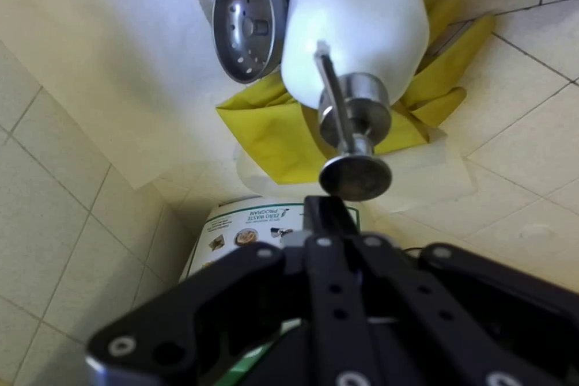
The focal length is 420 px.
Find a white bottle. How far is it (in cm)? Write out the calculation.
Pixel: (355, 9)
Endpoints: (285, 39), (427, 39)
Size in pixels = 427 − 285 = 142 px
True size ≈ 6.9 cm
Distance = focal length × true size / size in pixels = 420 × 6.9 / 142 = 20.4 cm
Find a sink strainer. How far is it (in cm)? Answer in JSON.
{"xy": [250, 4], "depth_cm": 31.3}
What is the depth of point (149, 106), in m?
0.412
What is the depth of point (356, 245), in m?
0.126
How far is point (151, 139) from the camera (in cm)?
44.4
